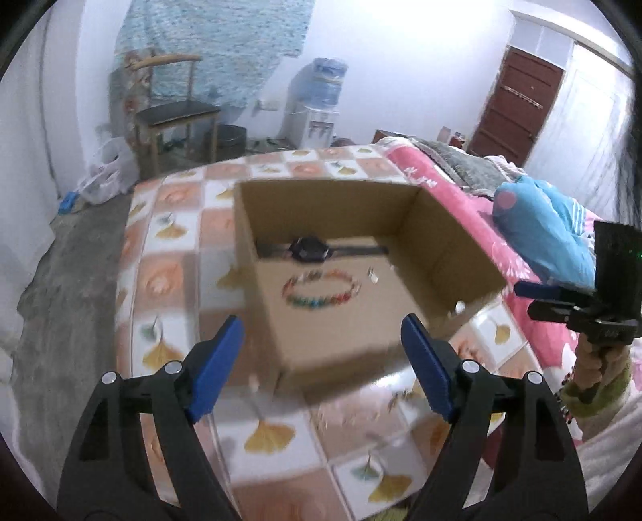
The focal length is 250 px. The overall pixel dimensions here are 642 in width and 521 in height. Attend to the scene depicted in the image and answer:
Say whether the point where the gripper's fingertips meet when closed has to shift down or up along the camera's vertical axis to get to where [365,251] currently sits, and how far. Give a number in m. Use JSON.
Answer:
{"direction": "up", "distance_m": 0.041}

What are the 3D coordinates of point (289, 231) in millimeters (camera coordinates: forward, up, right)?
(344, 35, -47)

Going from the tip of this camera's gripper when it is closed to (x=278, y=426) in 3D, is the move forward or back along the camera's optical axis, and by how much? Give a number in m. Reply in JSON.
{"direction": "forward", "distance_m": 0.063}

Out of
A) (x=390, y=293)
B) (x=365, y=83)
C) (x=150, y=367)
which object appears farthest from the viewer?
(x=365, y=83)

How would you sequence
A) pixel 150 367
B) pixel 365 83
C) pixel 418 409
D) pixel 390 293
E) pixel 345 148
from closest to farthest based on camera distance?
pixel 150 367, pixel 418 409, pixel 390 293, pixel 345 148, pixel 365 83

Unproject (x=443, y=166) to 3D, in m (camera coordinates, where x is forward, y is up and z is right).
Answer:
(0.702, 0.292, 0.394)

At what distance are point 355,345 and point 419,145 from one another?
2.487ft

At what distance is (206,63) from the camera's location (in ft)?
3.640

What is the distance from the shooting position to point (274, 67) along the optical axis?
1.319 meters

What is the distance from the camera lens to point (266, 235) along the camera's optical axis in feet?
1.091

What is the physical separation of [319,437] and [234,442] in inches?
3.30

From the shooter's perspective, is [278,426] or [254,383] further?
[254,383]

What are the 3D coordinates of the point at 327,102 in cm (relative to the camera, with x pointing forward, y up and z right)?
(148.5, 107.6, 3.0)

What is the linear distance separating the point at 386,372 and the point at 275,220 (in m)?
0.238

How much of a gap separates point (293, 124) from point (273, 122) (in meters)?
0.154

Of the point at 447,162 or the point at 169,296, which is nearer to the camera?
the point at 169,296

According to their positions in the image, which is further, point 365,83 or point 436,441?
point 365,83

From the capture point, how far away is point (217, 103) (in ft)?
4.451

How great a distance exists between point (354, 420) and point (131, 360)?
0.823 feet

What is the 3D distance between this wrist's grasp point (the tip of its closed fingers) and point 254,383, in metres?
0.147

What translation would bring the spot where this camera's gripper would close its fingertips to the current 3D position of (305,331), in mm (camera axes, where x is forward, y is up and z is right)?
(143, -52, -19)

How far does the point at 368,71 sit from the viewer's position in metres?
1.536

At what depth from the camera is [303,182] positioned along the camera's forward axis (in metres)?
0.296

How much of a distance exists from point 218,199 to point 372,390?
385 millimetres

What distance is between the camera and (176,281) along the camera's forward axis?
10.71 inches

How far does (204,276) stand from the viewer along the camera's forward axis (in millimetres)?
291

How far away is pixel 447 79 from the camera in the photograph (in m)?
1.735
